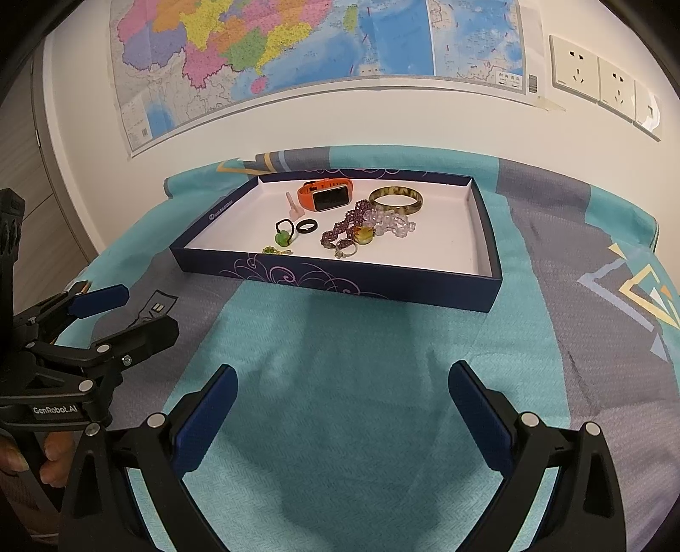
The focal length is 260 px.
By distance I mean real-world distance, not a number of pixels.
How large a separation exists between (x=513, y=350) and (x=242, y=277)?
217 millimetres

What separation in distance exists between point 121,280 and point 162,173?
1.374ft

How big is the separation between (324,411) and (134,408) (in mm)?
145

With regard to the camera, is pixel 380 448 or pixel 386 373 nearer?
pixel 380 448

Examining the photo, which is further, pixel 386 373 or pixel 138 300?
pixel 138 300

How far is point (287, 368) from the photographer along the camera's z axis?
152 mm

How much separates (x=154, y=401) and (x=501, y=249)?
1.022 ft

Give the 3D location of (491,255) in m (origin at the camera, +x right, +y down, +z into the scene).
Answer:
(0.111, -0.028, 0.168)

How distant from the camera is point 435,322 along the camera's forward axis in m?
0.162

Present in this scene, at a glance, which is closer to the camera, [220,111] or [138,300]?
[138,300]

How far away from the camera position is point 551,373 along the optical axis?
0.118m

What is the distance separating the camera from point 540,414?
10.3 cm

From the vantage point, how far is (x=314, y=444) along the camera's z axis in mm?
117

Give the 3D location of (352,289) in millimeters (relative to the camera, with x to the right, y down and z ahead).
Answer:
(8, -3, 184)

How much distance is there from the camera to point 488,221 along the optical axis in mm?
189

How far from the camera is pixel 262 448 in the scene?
0.116m

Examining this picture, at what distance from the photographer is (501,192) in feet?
1.001

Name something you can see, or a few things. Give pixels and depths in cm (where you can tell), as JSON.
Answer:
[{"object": "purple bead bracelet", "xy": [344, 227]}, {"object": "mottled bangle", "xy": [396, 200]}, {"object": "orange smartwatch", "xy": [325, 196], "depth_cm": 27.4}, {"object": "dark blue tray", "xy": [383, 293], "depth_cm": 17.8}, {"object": "green bead charm", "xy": [281, 239], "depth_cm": 23.9}, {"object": "map", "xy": [298, 51]}]
